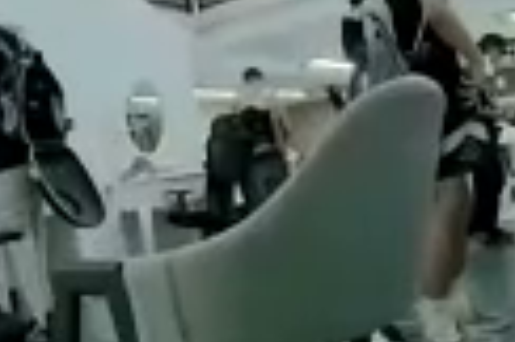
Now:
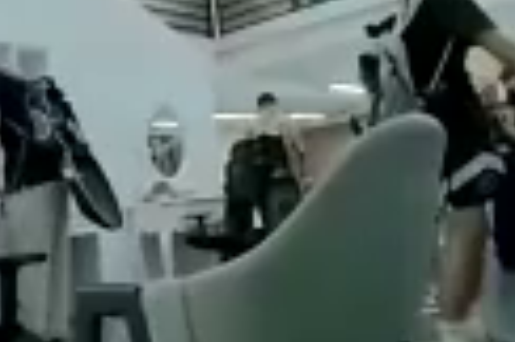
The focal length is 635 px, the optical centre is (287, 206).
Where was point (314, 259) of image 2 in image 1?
[306, 232]
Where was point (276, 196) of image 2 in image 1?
[259, 171]
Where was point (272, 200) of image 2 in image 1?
[255, 176]
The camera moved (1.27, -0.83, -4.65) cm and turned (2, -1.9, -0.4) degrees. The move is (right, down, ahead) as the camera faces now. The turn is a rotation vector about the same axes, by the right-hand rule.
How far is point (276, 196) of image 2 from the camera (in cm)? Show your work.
In image 1: (259, 171)
Lens distortion: small
With the camera's turn undone = (259, 171) rotated by (-2, 1.9, 0.4) degrees = (280, 193)
Disparity in x = 280 - 276 = 4 px, too small to triangulate
Estimated depth ~ 463.6 cm
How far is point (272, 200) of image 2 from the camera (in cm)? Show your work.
In image 1: (255, 176)
Lens distortion: small
With the camera's turn undone = (255, 176) rotated by (-2, 1.9, 0.4) degrees = (276, 198)
Disparity in x = 276 - 272 = 4 px, too small to triangulate
Estimated depth ~ 463.9 cm
